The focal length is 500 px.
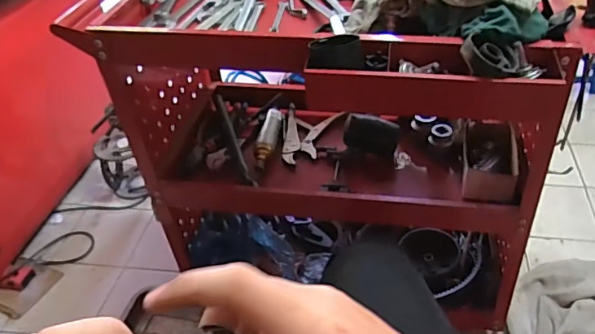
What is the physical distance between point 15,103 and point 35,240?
362 millimetres

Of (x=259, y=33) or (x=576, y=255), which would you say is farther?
(x=576, y=255)

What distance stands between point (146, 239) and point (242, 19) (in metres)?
0.708

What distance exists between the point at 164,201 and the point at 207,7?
13.80 inches

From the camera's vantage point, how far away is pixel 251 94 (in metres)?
1.130

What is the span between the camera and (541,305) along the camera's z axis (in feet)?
3.366

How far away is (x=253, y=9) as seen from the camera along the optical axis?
806 mm

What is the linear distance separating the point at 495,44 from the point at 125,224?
3.554 ft

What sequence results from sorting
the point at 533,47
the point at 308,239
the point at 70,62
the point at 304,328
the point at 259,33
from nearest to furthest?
the point at 304,328
the point at 533,47
the point at 259,33
the point at 308,239
the point at 70,62

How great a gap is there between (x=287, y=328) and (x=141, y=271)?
3.546ft

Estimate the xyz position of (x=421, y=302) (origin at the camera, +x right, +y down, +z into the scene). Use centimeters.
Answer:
(14.0, 15.3, 56.4)

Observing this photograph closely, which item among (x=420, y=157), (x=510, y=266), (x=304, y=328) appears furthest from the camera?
(x=420, y=157)

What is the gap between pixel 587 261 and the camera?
3.654 ft

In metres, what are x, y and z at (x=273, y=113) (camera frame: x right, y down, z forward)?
(-0.047, -0.112, 1.049)

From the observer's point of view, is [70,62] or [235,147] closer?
[235,147]

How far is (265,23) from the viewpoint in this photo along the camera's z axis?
0.790 meters

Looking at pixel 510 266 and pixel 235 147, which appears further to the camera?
pixel 235 147

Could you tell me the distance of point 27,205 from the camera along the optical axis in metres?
1.307

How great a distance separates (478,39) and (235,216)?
0.697 metres

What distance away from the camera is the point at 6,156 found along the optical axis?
1.241 metres

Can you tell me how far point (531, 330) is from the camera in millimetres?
998

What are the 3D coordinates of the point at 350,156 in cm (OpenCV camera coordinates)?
(10.2, -2.1, 95.6)

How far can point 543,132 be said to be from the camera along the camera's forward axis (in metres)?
0.682
